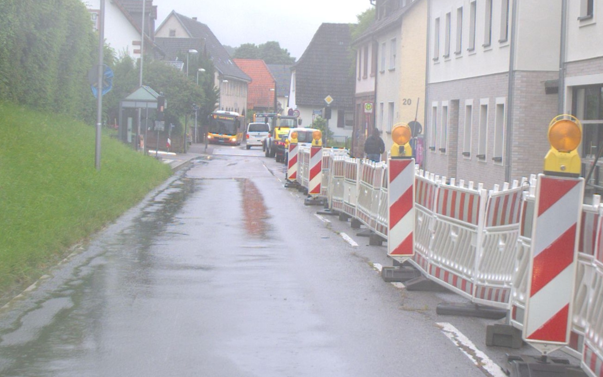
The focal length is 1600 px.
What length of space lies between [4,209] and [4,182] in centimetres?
256

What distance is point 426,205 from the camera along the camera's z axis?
16914 millimetres

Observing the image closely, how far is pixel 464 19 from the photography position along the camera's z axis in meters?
49.6

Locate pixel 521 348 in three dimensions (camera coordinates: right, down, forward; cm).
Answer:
(157, 113, 1145)

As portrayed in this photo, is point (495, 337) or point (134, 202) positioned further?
point (134, 202)

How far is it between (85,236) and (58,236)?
6.97 feet

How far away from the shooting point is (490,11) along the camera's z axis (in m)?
43.2

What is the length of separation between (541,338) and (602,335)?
39cm

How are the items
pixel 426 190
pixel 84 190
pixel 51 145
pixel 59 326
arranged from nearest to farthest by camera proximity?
pixel 59 326 < pixel 426 190 < pixel 84 190 < pixel 51 145

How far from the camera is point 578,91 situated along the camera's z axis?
103ft

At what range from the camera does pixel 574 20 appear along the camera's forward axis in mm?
36981

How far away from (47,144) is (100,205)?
773 cm

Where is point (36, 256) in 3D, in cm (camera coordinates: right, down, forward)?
(-269, 68, 1618)

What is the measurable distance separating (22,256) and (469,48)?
3285 centimetres

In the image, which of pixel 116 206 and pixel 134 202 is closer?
pixel 116 206

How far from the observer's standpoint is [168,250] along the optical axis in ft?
55.1

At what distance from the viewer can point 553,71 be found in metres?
37.0

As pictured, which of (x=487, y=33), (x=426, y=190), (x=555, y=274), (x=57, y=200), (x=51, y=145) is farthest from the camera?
(x=487, y=33)

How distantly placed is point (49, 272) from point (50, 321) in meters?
4.48

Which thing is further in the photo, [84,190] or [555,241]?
[84,190]

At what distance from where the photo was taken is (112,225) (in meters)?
24.4

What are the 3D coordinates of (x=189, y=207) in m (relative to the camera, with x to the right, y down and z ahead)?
(-1.19, 0.20, 16.93)

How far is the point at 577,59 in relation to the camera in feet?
104
